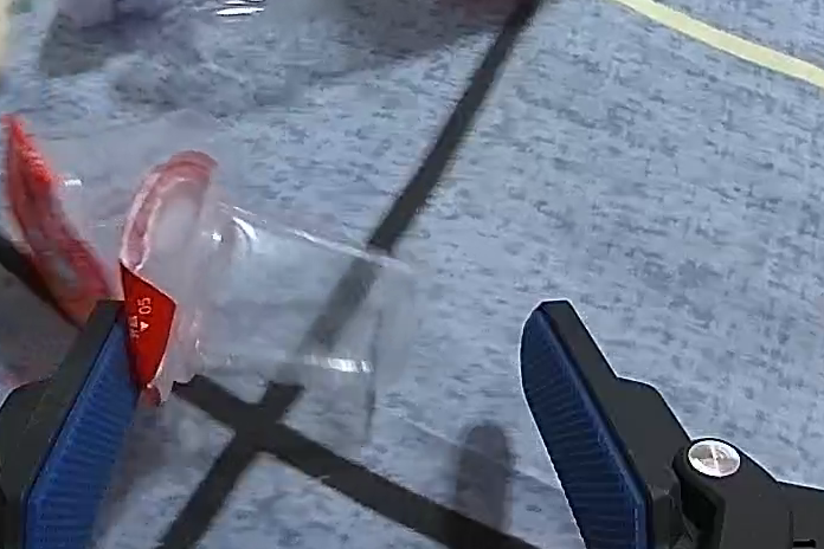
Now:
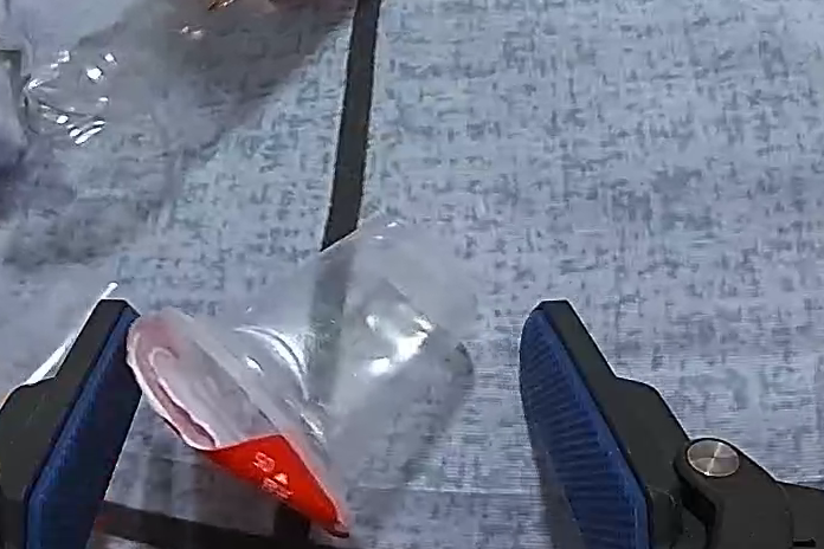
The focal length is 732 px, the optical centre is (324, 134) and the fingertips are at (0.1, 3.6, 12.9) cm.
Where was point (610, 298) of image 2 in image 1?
[610, 337]
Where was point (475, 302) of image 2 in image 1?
[503, 290]
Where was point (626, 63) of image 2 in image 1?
[697, 168]
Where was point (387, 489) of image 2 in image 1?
[370, 406]
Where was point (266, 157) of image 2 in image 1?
[382, 106]
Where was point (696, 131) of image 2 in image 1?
[730, 244]
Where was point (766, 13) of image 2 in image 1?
[819, 184]
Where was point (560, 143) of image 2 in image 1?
[621, 204]
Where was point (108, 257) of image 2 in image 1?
[209, 124]
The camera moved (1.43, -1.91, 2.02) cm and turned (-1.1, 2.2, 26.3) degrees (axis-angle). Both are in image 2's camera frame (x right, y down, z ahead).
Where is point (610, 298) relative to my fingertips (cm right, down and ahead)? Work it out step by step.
Match in image 1: (610, 337)
Lens distortion: noticeable, but triangulation still works here
Corrected for the turn = (610, 337) rotated by (1.1, -2.2, -26.3) degrees = (634, 181)
Parallax in y = 181 - 298 = -117 px
Pixels from centre = 181 - 134 = 47 px
Depth = (focal length × move down - pixels from centre × move ahead) / parallax = (732 × (-1.91) - 47 × 2.02) / (-117) = (-1398.12 - 94.94) / (-117) = -1493.06 / (-117) = 12.8 cm
Right of the camera ≈ 5.3 cm
Down from the camera ≈ 3.1 cm
From the fingertips = (right, down, depth) - fingertips = (5.3, 3.1, 12.8) - (0.1, 3.6, 12.9) = (5.2, -0.5, -0.1) cm
Is that point where the fingertips would close? no
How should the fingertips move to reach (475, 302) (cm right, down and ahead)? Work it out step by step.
Match in image 1: (503, 290)
Lens distortion: small
Corrected for the turn = (503, 290) rotated by (1.1, -2.2, -26.3) degrees = (521, 187)
Parallax in y = 187 - 302 = -115 px
Pixels from centre = 187 - 134 = 53 px
Depth = (focal length × move down - pixels from centre × move ahead) / parallax = (732 × (-1.91) - 53 × 2.02) / (-115) = (-1398.12 - 107.06) / (-115) = -1505.18 / (-115) = 13.1 cm
Right of the camera = (x - centre x) × depth / focal length = (475 - 324) × 13.1 / 732 = 2.7 cm
Down from the camera = (y - centre y) × depth / focal length = (302 - 134) × 13.1 / 732 = 3.0 cm
From the fingertips = (right, down, depth) - fingertips = (2.7, 3.0, 13.1) - (0.1, 3.6, 12.9) = (2.6, -0.6, 0.2) cm
Is that point where the fingertips would close? maybe
